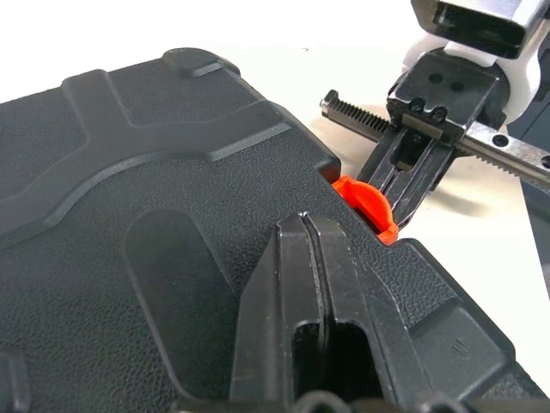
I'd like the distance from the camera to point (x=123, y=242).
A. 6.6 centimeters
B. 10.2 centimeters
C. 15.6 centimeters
B
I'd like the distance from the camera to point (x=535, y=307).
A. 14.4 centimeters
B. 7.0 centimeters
A
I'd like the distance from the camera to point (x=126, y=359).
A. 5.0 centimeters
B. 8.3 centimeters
B
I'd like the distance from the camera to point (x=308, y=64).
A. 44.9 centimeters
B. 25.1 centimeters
B
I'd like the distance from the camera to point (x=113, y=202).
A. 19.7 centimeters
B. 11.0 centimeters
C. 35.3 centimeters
B
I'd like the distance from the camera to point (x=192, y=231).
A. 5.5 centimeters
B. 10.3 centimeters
B
